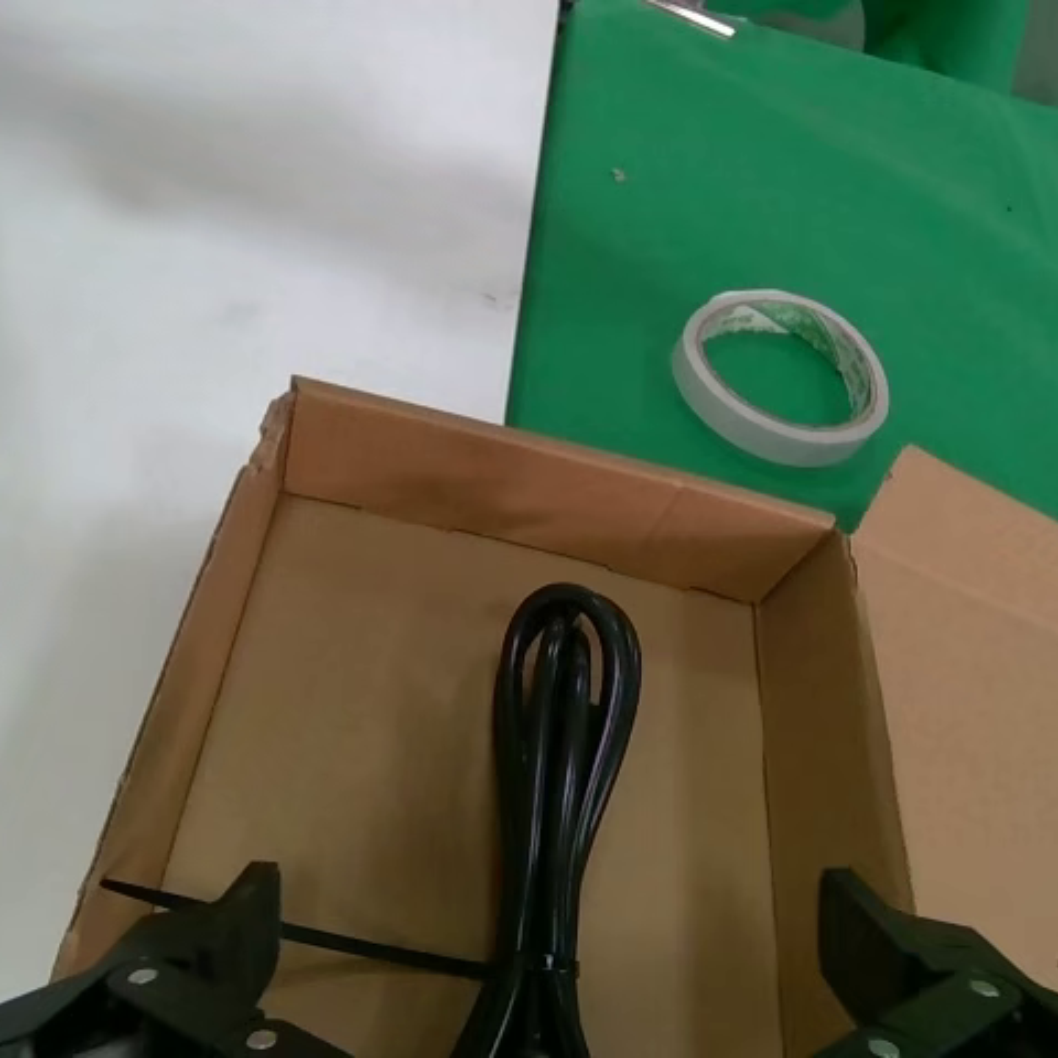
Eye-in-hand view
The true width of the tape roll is 0.088 m.
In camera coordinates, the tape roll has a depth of 0.346 m.
